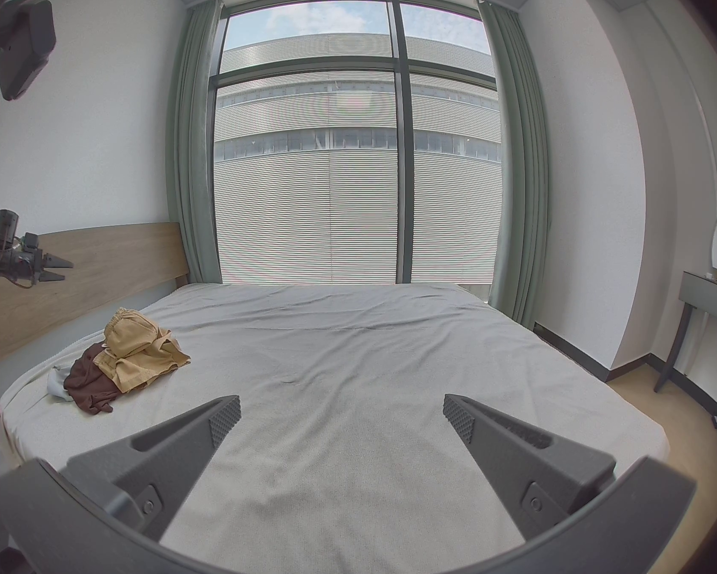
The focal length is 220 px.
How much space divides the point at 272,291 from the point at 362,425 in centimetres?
108.4

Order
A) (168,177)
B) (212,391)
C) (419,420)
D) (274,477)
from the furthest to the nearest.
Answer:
(168,177)
(212,391)
(419,420)
(274,477)

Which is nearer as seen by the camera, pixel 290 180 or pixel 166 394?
pixel 166 394

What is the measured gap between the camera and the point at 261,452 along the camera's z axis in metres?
0.324

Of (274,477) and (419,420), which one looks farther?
(419,420)

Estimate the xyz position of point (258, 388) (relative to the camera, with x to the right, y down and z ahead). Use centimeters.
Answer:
(-25.0, 25.7, 49.5)

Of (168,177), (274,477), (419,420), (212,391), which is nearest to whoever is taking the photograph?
(274,477)

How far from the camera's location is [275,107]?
1267 mm

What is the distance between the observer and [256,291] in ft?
4.249

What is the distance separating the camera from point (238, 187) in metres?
1.396

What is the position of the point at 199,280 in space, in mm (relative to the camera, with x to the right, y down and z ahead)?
(-1182, -49, 1405)

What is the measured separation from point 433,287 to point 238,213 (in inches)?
57.77

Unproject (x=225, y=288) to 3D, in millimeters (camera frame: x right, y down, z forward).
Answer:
(-875, 10, 1310)

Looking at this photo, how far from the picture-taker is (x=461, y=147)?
4.294 ft

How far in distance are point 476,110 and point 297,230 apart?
1.595 meters

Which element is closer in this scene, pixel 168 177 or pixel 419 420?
pixel 419 420

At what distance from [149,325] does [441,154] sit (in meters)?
1.774

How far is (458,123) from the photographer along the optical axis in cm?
126.8

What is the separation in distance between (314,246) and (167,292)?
1086 millimetres

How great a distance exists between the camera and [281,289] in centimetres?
132.5

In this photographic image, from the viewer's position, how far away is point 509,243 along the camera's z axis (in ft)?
4.437

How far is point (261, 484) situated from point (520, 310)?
1.807 metres

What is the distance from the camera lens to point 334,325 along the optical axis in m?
0.849
